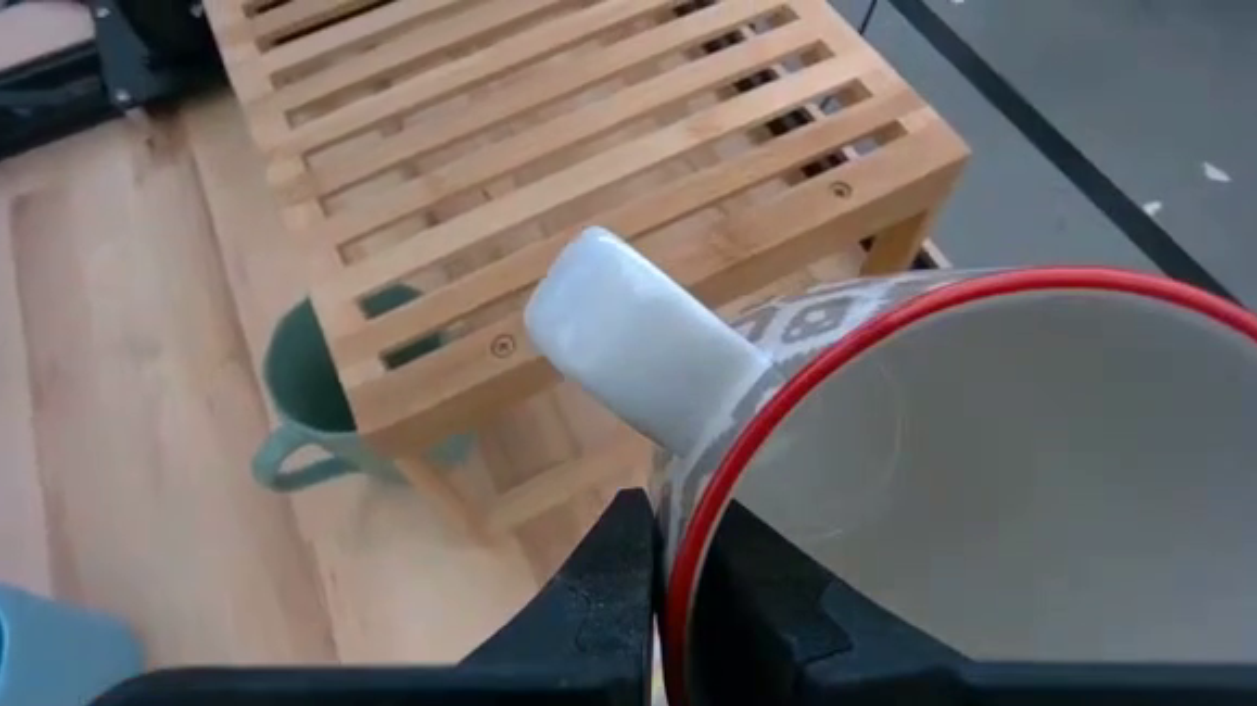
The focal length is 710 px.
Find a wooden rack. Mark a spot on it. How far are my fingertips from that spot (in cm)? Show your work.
Where the fingertips would meet: at (681, 515), depth ≈ 10.9 cm
Wooden rack: at (474, 127), depth ≈ 29.7 cm
Forward = object depth - fingertip depth = 29.7 - 10.9 = 18.8 cm
Right of the fingertips ≈ -6.9 cm
Down from the fingertips ≈ -13.1 cm
Straight-line distance = √(forward² + right² + down²) = √(18.8² + (-6.9)² + (-13.1)²) = 23.9 cm
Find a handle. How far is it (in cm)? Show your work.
Pixel: (624, 329)
Opposite edges: (550, 273), (721, 410)
Size in pixels = √((721 - 550)² + (410 - 273)²) = 219 px
Real size ≈ 2.6 cm
Distance = focal length · real size / size in pixels = 710 · 2.6 / 219 = 8.4 cm
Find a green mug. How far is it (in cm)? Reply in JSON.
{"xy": [300, 372], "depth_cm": 35.4}
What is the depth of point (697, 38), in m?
0.311
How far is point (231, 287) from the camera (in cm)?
47.7
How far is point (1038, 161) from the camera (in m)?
1.449
